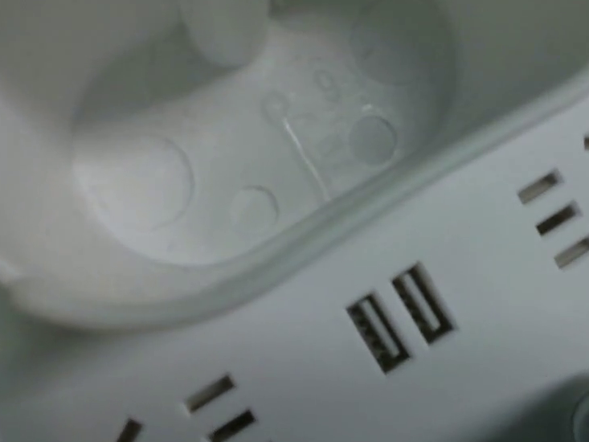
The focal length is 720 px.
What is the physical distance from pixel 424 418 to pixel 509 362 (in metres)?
0.016

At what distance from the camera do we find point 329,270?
0.372ft

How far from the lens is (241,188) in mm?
128

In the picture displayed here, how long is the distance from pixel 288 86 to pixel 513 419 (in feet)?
0.225

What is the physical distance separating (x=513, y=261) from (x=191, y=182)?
0.056 m

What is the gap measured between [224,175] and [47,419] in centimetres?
4.7

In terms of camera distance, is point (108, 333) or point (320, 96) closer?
point (108, 333)

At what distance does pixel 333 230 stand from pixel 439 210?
17mm

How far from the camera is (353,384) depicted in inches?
4.45

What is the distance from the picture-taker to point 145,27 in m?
0.120

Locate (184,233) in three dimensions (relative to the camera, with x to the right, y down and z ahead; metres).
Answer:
(-0.019, 0.002, 0.127)

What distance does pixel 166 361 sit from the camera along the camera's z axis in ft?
0.366

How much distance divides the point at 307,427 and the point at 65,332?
39 mm

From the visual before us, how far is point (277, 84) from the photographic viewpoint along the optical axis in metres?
0.129

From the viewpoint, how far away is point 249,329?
112 millimetres

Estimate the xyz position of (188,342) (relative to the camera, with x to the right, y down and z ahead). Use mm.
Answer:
(-16, 18, 112)

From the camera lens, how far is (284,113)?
0.129 m

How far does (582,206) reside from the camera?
11.6 centimetres

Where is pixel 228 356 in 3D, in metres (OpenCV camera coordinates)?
(-0.010, 0.021, 0.112)
